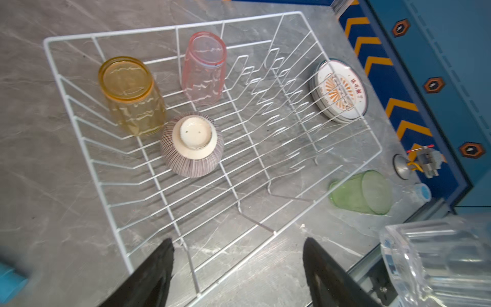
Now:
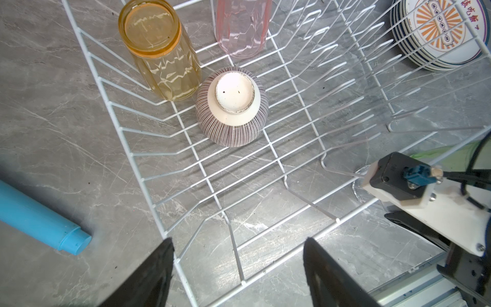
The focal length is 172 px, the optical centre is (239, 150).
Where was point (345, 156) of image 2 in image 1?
[286, 184]
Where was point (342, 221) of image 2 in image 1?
[278, 232]
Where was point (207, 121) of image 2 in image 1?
[170, 155]
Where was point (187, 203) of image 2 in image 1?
[146, 233]
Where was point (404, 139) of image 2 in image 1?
[326, 170]
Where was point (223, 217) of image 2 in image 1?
[182, 244]
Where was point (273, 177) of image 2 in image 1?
[228, 204]
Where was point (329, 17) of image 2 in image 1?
[269, 80]
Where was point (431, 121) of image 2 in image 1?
[342, 157]
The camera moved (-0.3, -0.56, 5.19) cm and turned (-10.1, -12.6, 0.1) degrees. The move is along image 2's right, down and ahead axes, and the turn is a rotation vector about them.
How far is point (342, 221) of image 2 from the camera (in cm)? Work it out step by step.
Match in image 1: (278, 232)
Lens distortion: small
With the camera's turn undone = (278, 232) rotated by (10.1, 12.6, -0.1) degrees = (317, 202)
Disparity in x = 317 - 342 = -25 px
Pixels from centre = 317 - 239 = 78 px
Depth = (focal length · move right - pixels from centre · move ahead) / disparity = (172 · (-0.3) - 78 · 5.19) / (-25) = (-51.6 - 404.82) / (-25) = -456.42 / (-25) = 18.3 cm
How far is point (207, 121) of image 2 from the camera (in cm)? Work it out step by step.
Match in image 1: (170, 155)
Lens distortion: small
With the camera's turn undone = (170, 155) rotated by (10.1, 12.6, -0.1) degrees = (211, 125)
Disparity in x = 211 - 207 = 4 px, too small to triangulate
Depth ≈ 23.3 cm
